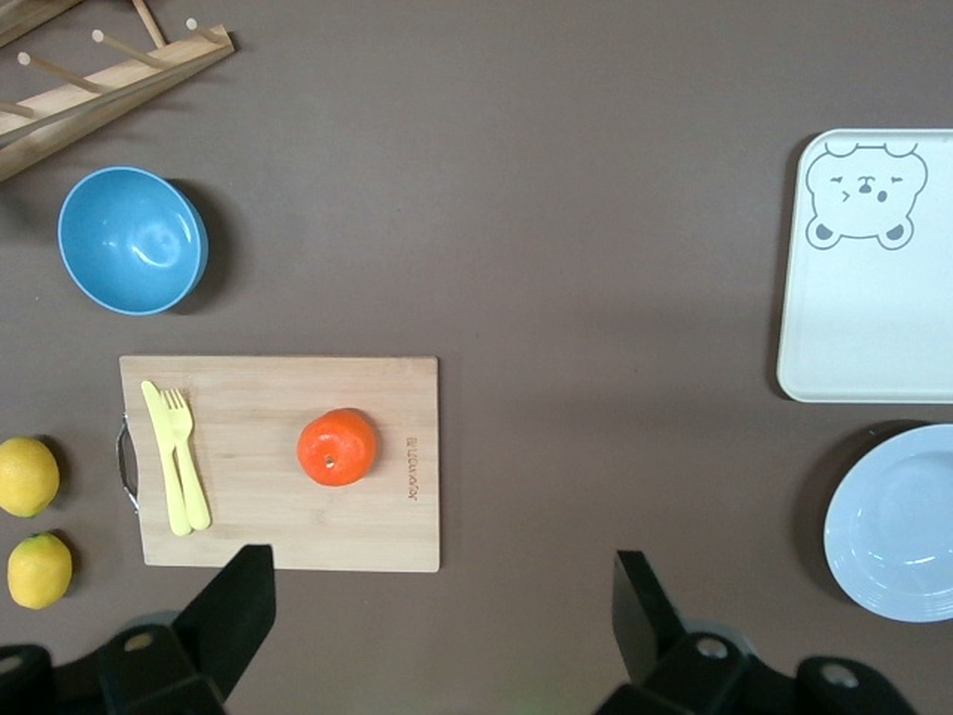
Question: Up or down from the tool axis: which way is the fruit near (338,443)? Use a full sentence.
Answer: In gripper coordinates, the vertical direction toward the fruit near (338,443) is down.

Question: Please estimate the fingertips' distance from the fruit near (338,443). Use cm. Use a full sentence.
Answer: The gap between the jaw tips and the fruit near (338,443) is about 39.9 centimetres.

